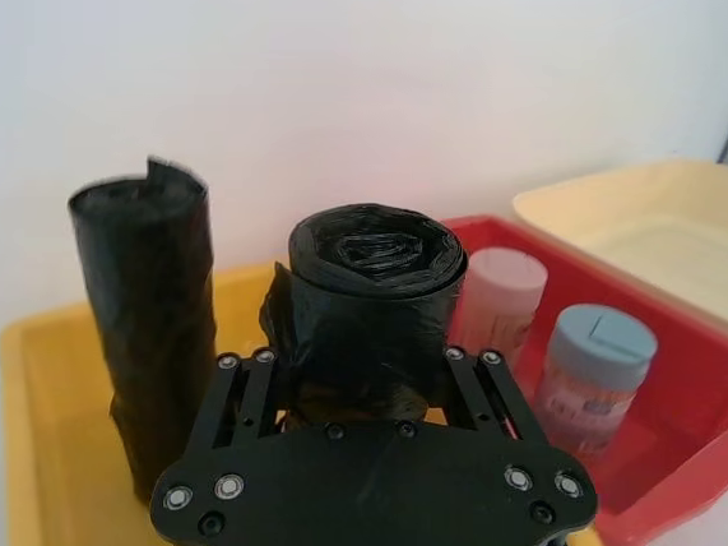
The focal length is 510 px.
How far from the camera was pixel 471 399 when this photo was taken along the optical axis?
140 millimetres

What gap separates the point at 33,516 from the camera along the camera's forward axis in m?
0.168

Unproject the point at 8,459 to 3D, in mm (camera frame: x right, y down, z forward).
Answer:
(-136, 72, 187)

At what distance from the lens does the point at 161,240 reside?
0.172 m

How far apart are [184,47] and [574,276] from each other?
0.305 m

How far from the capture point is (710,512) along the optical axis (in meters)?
0.276

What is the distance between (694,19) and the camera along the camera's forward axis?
1.958 ft

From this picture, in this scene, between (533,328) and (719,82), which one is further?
(719,82)

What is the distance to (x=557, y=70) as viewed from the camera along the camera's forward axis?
1.671ft

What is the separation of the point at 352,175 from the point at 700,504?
1.053 ft

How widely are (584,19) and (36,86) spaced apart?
0.480 m

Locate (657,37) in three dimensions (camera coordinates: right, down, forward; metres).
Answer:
(0.332, -0.267, 0.574)

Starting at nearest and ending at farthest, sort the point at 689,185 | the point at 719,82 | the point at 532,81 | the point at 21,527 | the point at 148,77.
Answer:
1. the point at 21,527
2. the point at 148,77
3. the point at 532,81
4. the point at 689,185
5. the point at 719,82

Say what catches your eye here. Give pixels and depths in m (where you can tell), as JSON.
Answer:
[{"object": "notched roll", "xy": [147, 320], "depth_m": 0.182}, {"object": "garbage bag", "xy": [375, 288]}]

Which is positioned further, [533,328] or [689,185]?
[689,185]

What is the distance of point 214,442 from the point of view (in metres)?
0.123

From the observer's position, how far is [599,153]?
2.026 feet

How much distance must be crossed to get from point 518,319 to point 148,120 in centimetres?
26.8
